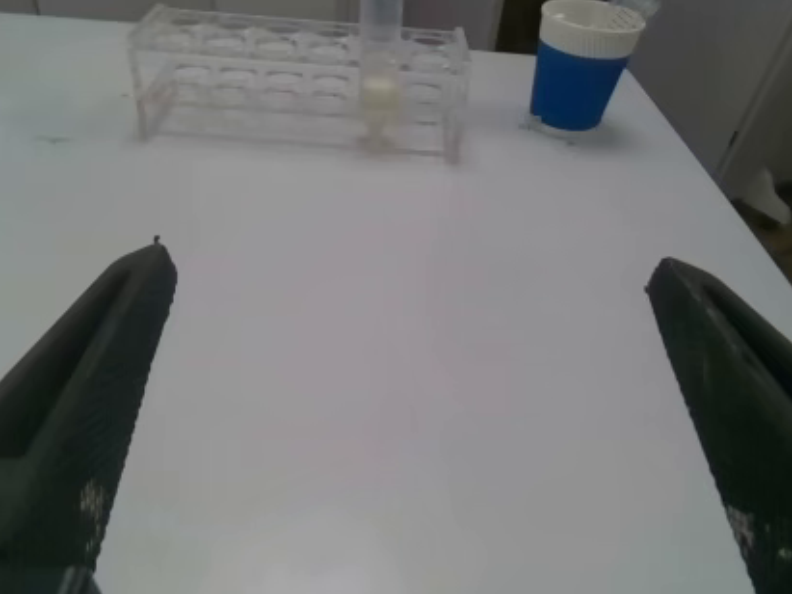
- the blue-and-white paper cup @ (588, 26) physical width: 6.3 cm
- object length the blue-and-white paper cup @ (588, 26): 10.2 cm
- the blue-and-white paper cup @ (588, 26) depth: 48.8 cm
